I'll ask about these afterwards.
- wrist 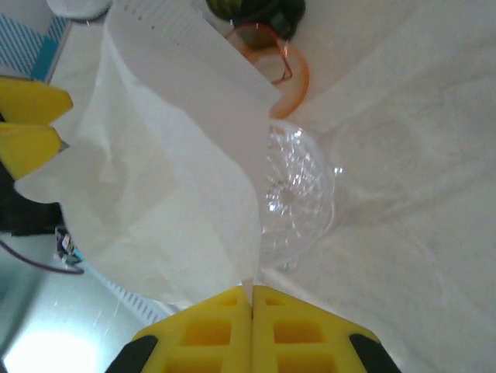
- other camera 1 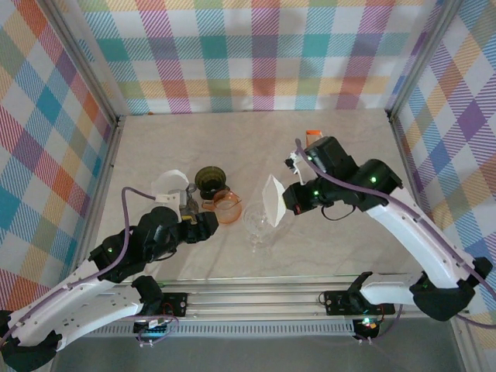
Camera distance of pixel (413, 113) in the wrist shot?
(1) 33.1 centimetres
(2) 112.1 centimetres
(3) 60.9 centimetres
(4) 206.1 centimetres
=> 1
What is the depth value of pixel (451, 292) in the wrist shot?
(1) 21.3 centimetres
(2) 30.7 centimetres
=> 2
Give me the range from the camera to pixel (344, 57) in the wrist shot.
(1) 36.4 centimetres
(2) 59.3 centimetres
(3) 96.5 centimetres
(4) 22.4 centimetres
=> 1
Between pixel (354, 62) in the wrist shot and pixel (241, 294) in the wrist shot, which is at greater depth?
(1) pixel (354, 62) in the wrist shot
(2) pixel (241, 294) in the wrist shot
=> 1
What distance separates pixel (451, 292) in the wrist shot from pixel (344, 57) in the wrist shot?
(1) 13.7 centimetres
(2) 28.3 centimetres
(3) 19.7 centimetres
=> 2
